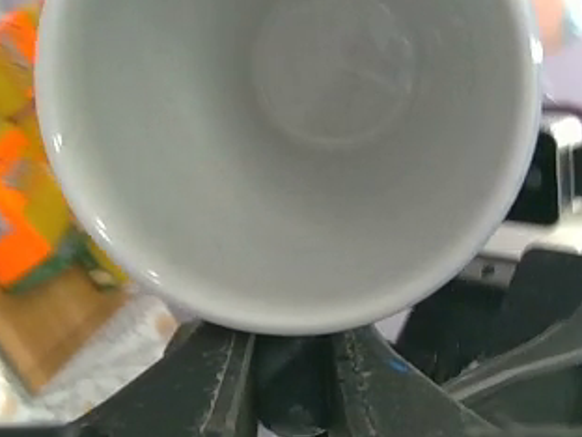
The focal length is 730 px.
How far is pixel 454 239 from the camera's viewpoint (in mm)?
104

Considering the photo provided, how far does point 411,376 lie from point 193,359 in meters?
0.03

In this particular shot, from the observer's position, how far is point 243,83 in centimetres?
14.4

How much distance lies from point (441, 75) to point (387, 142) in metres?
0.02

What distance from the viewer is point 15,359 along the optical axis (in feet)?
2.02

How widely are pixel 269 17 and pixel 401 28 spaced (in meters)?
0.03

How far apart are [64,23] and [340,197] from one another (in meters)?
0.06

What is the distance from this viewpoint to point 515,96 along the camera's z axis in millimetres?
101

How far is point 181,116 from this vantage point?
0.427 feet

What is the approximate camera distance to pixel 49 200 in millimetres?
630

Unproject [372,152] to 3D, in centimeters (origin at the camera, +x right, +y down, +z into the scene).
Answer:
(1.6, -1.3, 14.4)

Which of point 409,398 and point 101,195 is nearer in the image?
point 409,398

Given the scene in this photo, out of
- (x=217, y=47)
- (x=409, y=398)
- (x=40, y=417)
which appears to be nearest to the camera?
(x=409, y=398)

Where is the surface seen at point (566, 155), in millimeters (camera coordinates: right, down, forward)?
(104, -24, 276)

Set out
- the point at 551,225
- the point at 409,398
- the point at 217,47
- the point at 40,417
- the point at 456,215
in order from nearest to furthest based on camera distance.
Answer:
the point at 409,398 → the point at 456,215 → the point at 217,47 → the point at 551,225 → the point at 40,417

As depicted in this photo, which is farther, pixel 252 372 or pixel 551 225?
pixel 551 225

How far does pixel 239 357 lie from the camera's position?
4.00 inches

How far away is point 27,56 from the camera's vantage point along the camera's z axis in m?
0.65

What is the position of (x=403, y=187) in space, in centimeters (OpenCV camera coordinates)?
(2.0, -0.5, 12.8)

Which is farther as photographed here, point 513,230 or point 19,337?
point 19,337

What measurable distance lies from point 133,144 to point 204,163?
18 mm

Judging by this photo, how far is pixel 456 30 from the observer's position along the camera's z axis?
11.7 cm

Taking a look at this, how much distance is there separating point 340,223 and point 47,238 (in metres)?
0.52
